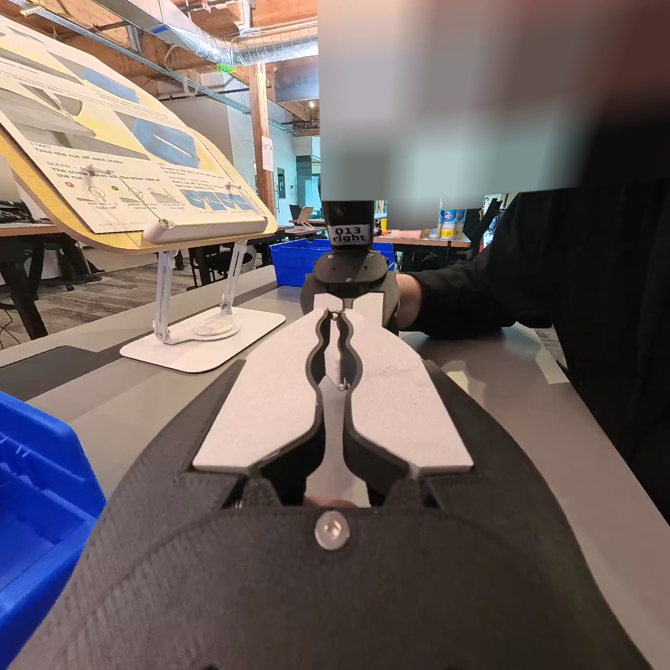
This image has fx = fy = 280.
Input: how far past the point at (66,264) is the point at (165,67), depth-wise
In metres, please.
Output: 0.66 meters
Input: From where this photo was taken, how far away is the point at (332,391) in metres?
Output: 0.33 meters
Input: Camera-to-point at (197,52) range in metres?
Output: 3.41 meters
